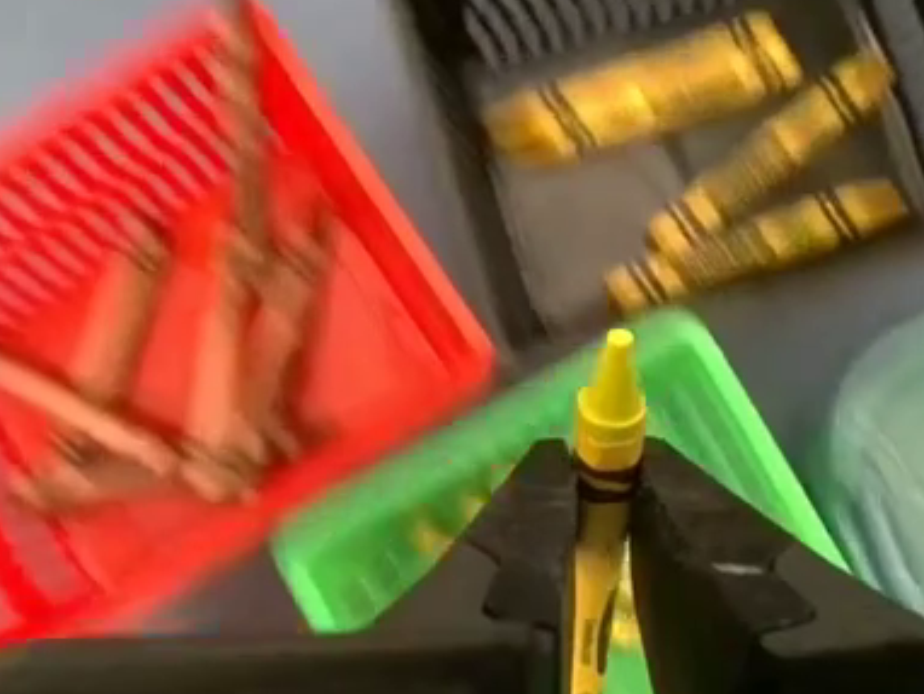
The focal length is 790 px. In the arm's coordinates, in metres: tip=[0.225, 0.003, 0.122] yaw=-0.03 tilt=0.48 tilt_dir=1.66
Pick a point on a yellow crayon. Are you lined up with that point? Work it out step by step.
Yellow crayon: pixel (603, 479)
Going straight down, the gripper lands at: (583, 463)
Gap right in the image ≈ 0.000 m
Gap up in the image ≈ 0.002 m
Image right, in the arm's axes = (cos(yaw), sin(yaw)) = (cos(-0.03), sin(-0.03)) = (1.000, -0.030)
Image up, in the arm's axes = (-sin(yaw), cos(yaw)) = (0.030, 1.000)
Move = gap right · image right + gap up · image up = 0.000 · (1.000, -0.030) + 0.002 · (0.030, 1.000) = (0.000, 0.002) m
Goal = tip + move = (0.225, 0.003) + (0.000, 0.002) = (0.225, 0.005) m
Length of the move = √(0.000² + 0.002²) = 0.002 m
Lined up (within 0.02 m)? 0.002 < 0.02, so yes
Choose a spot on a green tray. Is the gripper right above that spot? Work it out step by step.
Green tray: pixel (356, 542)
Going straight down, the gripper lands at: (583, 463)
Gap right in the image ≈ -0.057 m
Gap up in the image ≈ -0.020 m
Image right, in the arm's axes = (cos(yaw), sin(yaw)) = (cos(-0.03), sin(-0.03)) = (1.000, -0.030)
Image up, in the arm's axes = (-sin(yaw), cos(yaw)) = (0.030, 1.000)
Move = gap right · image right + gap up · image up = -0.057 · (1.000, -0.030) + (-0.020) · (0.030, 1.000) = (-0.058, -0.018) m
Goal = tip + move = (0.225, 0.003) + (-0.058, -0.018) = (0.167, -0.015) m
Length of the move = √((-0.058)² + (-0.018)²) = 0.061 m
Lined up (within 0.02 m)? 0.061 ≥ 0.02, so no
